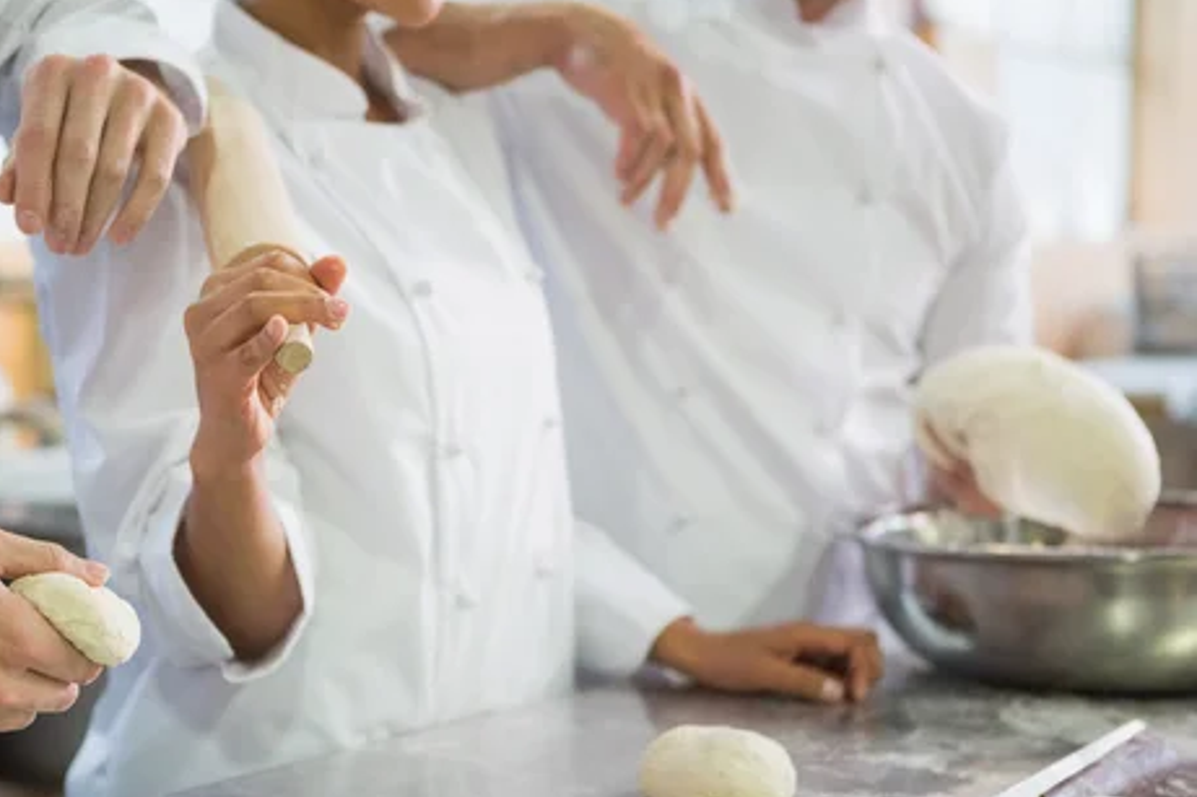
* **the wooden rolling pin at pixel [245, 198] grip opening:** 0.06m
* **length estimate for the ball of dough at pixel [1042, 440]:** 0.20m
